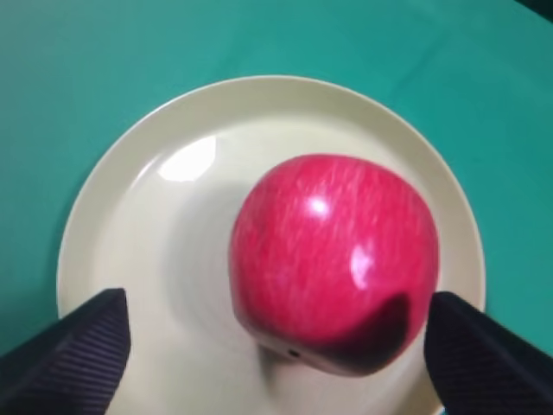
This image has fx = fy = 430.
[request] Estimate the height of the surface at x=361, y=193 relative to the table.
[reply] 97 mm
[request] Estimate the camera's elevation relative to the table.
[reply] 205 mm
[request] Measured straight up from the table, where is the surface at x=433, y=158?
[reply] 18 mm
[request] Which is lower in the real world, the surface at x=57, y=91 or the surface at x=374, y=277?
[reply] the surface at x=57, y=91
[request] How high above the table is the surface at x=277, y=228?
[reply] 94 mm
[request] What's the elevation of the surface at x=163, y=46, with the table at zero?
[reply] 0 mm
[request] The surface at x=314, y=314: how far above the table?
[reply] 91 mm
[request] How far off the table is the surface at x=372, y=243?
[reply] 97 mm
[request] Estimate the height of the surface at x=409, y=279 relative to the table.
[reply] 91 mm
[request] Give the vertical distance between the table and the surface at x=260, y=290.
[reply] 89 mm
